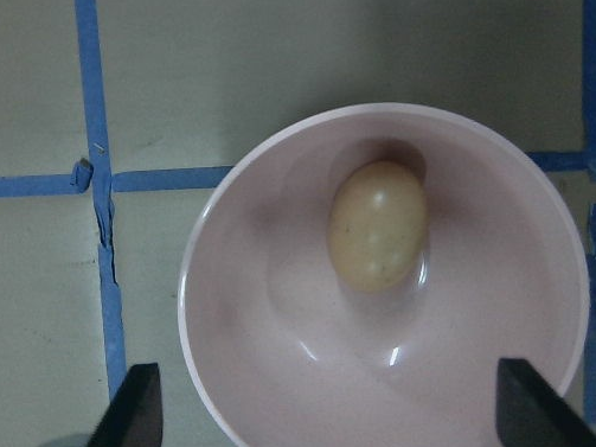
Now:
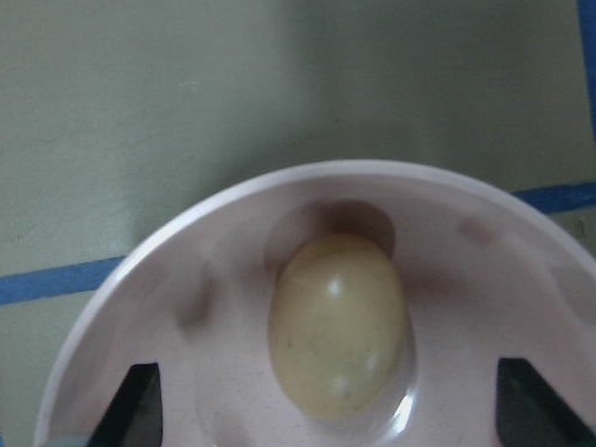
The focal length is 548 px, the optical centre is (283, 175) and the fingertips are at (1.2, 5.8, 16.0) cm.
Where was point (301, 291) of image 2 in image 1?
[356, 196]
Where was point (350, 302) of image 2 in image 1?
[390, 206]
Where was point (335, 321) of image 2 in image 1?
[379, 217]
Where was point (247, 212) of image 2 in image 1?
[321, 139]
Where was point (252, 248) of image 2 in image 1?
[320, 168]
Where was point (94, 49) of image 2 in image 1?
[217, 12]
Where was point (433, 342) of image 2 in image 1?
[441, 253]
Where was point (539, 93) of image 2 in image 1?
[544, 80]
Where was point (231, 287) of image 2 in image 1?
[302, 196]
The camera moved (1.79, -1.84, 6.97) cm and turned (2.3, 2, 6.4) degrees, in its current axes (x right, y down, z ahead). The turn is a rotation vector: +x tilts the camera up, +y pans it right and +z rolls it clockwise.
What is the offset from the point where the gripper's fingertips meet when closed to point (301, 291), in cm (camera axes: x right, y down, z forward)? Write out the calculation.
In image 1: (356, 196)
Lens distortion: small
Corrected for the turn = (356, 196) rotated by (-2.3, -2, -6.4) degrees = (340, 211)
Shift in y = 211 - 291 = -80 px
Pixels from centre = 211 - 175 = 36 px
Depth = (focal length × move down - pixels from centre × move ahead) / shift = (548 × (-1.84) - 36 × 6.97) / (-80) = (-1008.32 - 250.92) / (-80) = -1259.24 / (-80) = 15.7 cm
Right of the camera = (x - centre x) × depth / focal length = (301 - 283) × 15.7 / 548 = 0.5 cm
Down from the camera = (y - centre y) × depth / focal length = (291 - 175) × 15.7 / 548 = 3.3 cm
From the fingertips = (right, down, depth) - fingertips = (0.5, 3.3, 15.7) - (1.2, 5.8, 16.0) = (-0.7, -2.5, -0.3) cm
Between the fingers? no
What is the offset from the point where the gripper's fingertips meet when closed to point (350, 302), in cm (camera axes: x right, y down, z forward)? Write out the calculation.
In image 1: (390, 206)
Lens distortion: small
Corrected for the turn = (390, 206) rotated by (-2.3, -2, -6.4) degrees = (375, 217)
Shift in y = 217 - 302 = -85 px
Pixels from centre = 217 - 175 = 42 px
Depth = (focal length × move down - pixels from centre × move ahead) / shift = (548 × (-1.84) - 42 × 6.97) / (-85) = (-1008.32 - 292.74) / (-85) = -1301.06 / (-85) = 15.3 cm
Right of the camera = (x - centre x) × depth / focal length = (350 - 283) × 15.3 / 548 = 1.9 cm
Down from the camera = (y - centre y) × depth / focal length = (302 - 175) × 15.3 / 548 = 3.5 cm
From the fingertips = (right, down, depth) - fingertips = (1.9, 3.5, 15.3) - (1.2, 5.8, 16.0) = (0.7, -2.3, -0.7) cm
Between the fingers? no
